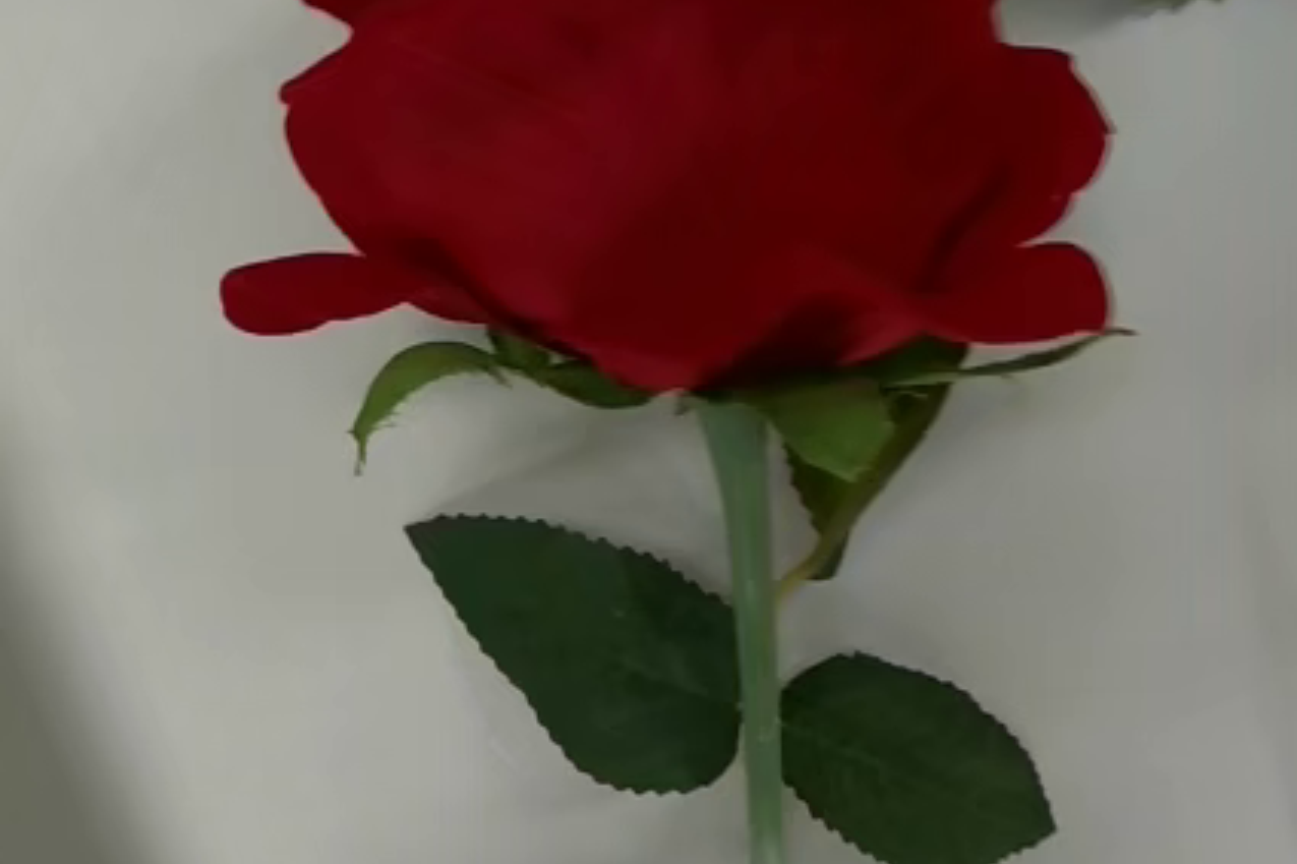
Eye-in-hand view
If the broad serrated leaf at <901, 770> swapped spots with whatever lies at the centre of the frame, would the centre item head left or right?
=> Right
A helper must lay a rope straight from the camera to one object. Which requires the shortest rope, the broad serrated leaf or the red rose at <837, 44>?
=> The red rose
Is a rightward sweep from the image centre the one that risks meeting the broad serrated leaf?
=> Yes
